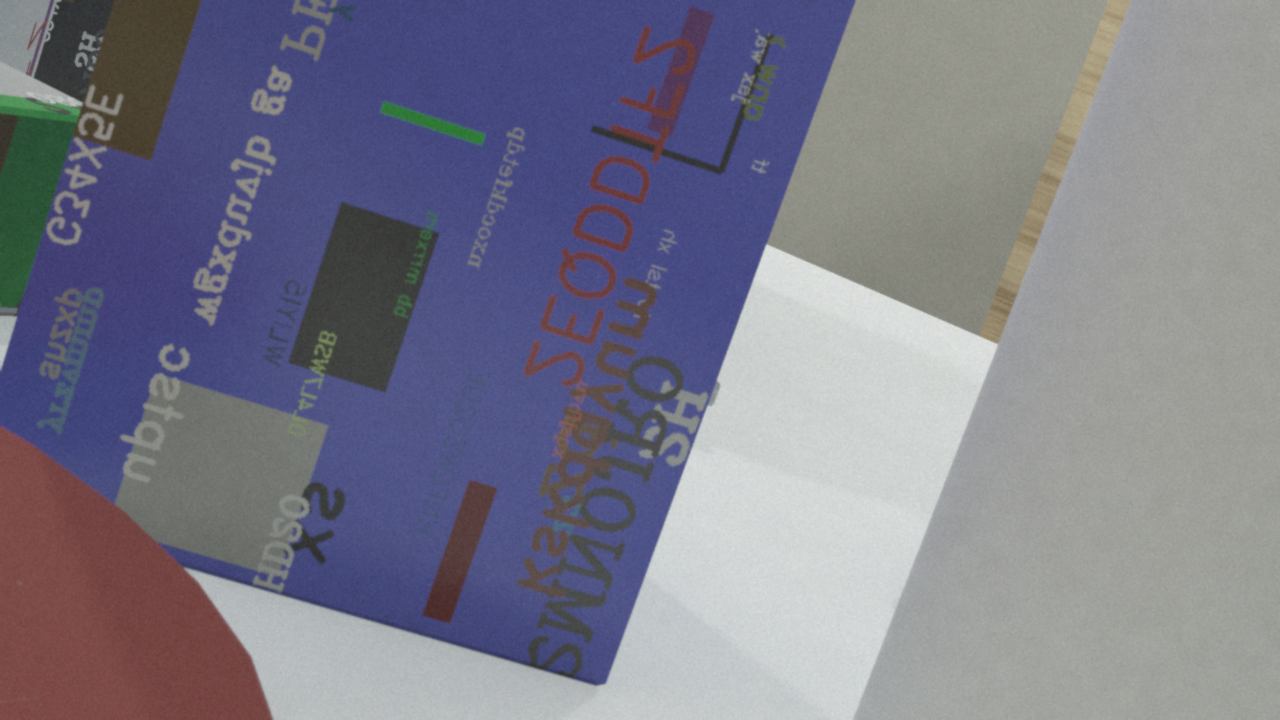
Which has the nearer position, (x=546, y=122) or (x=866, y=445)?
(x=546, y=122)

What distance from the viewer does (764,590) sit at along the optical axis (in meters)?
0.354

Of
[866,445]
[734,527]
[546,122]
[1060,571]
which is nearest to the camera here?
[1060,571]

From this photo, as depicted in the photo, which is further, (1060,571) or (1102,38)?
(1102,38)

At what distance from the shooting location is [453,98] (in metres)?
0.274

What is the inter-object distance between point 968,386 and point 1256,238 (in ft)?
1.147

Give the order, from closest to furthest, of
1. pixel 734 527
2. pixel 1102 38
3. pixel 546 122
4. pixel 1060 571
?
pixel 1060 571 < pixel 546 122 < pixel 734 527 < pixel 1102 38

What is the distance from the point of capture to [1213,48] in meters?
0.221

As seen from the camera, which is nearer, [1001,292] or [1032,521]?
[1032,521]

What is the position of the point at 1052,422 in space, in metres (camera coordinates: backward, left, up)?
(-0.229, -0.036, -0.005)

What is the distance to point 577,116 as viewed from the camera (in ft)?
0.906

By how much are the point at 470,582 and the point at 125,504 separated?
0.124 feet

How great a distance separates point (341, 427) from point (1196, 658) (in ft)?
0.339

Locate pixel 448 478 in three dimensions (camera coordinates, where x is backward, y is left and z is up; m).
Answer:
(-0.284, 0.021, -0.013)

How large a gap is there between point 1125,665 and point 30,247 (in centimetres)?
18.5

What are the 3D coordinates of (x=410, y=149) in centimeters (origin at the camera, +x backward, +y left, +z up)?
(-27.5, 2.4, 2.2)

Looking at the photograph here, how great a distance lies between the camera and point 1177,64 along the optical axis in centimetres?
22.5

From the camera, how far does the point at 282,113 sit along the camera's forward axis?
0.272 meters

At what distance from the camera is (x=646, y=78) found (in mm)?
276

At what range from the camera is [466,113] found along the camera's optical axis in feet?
0.901

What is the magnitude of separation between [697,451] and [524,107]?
0.150m

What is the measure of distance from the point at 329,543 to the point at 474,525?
16mm

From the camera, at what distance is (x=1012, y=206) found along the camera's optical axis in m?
3.264
